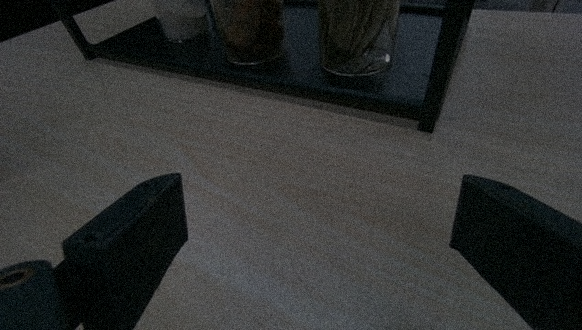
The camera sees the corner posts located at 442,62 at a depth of 17 cm.
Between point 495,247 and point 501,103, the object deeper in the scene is point 501,103.
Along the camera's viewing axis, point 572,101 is 21 cm out.
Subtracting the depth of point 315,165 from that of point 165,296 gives -5 cm.
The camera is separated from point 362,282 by 13 cm.
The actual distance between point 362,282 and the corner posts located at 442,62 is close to 13 cm.
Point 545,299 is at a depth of 6 cm.
